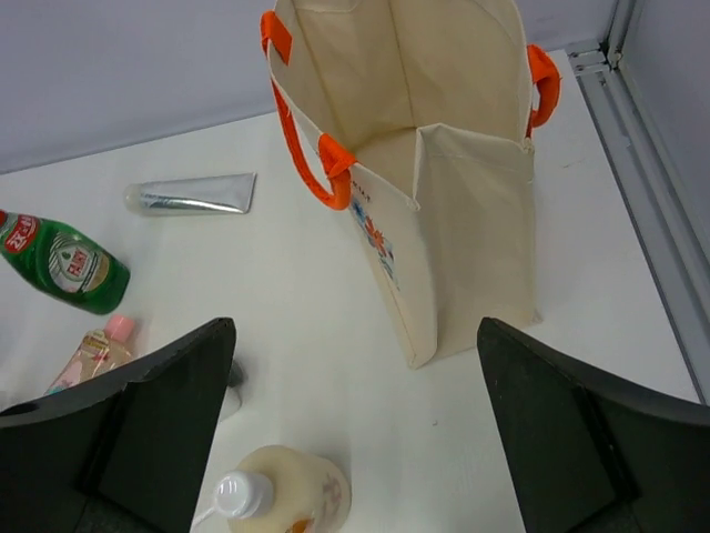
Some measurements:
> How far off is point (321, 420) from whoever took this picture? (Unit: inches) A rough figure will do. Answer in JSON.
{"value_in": 18}
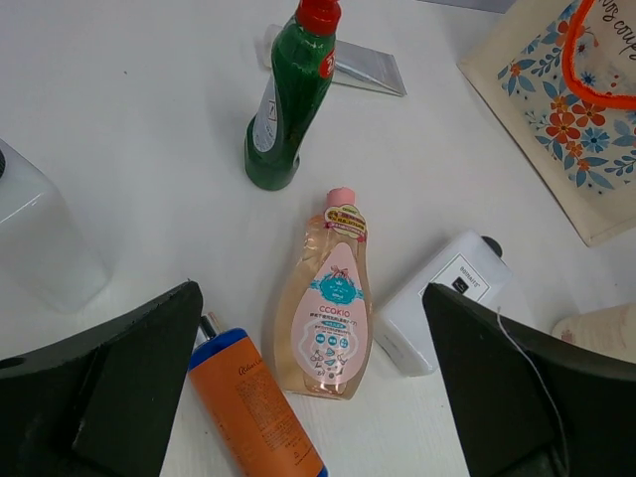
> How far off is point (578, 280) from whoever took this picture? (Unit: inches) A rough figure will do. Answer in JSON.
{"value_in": 20}
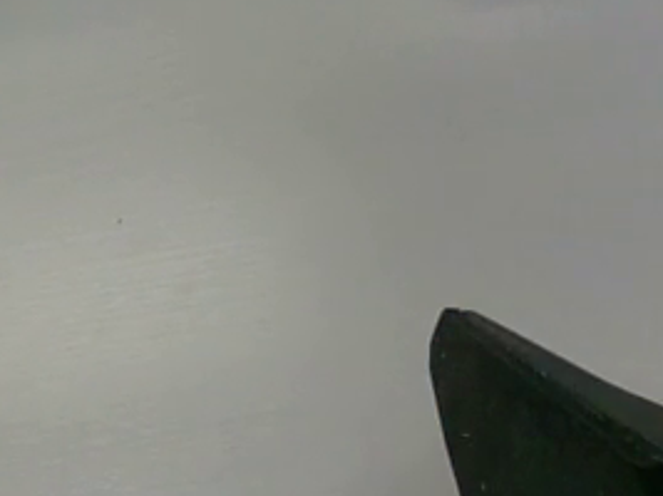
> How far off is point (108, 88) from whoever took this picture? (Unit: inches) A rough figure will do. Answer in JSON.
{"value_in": 17}
